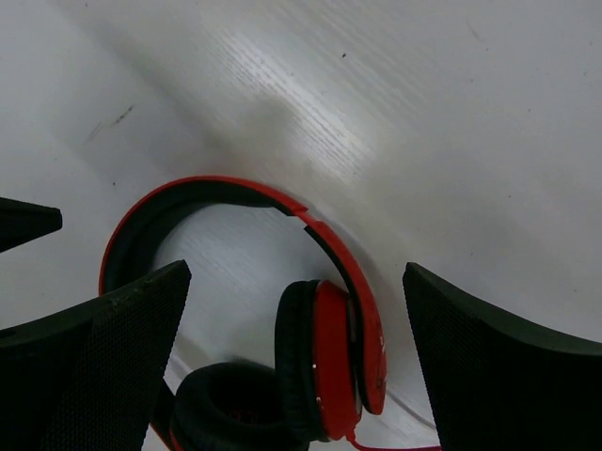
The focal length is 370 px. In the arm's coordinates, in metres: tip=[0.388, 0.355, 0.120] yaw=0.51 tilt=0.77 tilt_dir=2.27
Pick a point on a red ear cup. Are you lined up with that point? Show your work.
Red ear cup: pixel (229, 403)
Where the gripper would land, going straight down: (322, 241)
Error right in the picture ≈ -0.057 m
Error up in the picture ≈ -0.104 m
Picture right, in the arm's axes = (cos(yaw), sin(yaw)) = (cos(0.51), sin(0.51)) = (0.873, 0.488)
Picture up, in the arm's axes = (-sin(yaw), cos(yaw)) = (-0.488, 0.873)
Move = error right · picture right + error up · picture up = -0.057 · (0.873, 0.488) + (-0.104) · (-0.488, 0.873) = (0.001, -0.119) m
Goal = tip + move = (0.388, 0.355) + (0.001, -0.119) = (0.389, 0.236) m
Distance to move = √(0.001² + (-0.119)²) = 0.119 m
Lined up (within 0.02 m)? 0.119 ≥ 0.02, so no
